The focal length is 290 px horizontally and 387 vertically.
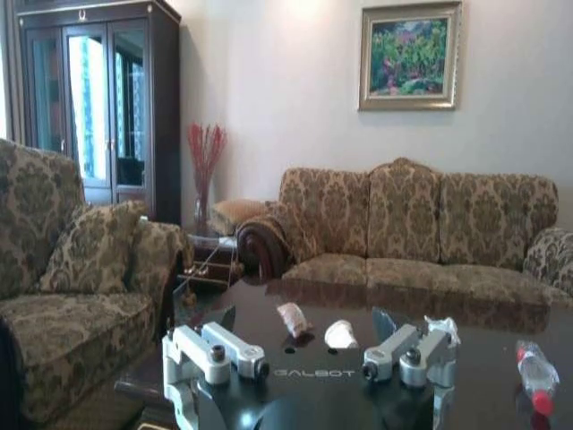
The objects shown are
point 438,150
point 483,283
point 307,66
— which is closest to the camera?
point 483,283

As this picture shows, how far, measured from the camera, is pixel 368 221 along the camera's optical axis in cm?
235.5

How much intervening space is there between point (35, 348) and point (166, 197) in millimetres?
1988

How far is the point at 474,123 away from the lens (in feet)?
7.986

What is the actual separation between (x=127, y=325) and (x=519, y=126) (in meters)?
2.942

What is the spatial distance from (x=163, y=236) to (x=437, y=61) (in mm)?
2389

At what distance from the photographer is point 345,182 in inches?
95.01

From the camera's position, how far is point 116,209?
4.801ft

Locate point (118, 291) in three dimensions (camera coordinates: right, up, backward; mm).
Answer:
(-802, -264, -1372)

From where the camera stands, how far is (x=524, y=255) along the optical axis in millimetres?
2045

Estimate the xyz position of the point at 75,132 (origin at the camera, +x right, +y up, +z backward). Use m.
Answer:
(-2.117, 0.634, -2.893)

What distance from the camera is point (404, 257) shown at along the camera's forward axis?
88.12 inches

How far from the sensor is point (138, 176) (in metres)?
2.778

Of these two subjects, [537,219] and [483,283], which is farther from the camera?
[537,219]

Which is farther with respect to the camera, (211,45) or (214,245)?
(211,45)

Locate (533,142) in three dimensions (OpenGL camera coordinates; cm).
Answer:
(198.5, 45.0, -233.6)

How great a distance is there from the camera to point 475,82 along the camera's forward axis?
2.416m

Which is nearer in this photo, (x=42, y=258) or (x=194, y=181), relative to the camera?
(x=42, y=258)

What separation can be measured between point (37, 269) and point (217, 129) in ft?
5.819

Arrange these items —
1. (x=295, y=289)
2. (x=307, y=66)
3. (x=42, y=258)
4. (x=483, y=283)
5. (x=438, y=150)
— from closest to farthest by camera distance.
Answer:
1. (x=295, y=289)
2. (x=42, y=258)
3. (x=483, y=283)
4. (x=438, y=150)
5. (x=307, y=66)

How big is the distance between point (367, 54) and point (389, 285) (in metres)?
1.637

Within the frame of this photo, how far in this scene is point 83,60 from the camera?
2831 millimetres

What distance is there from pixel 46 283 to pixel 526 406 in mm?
1830
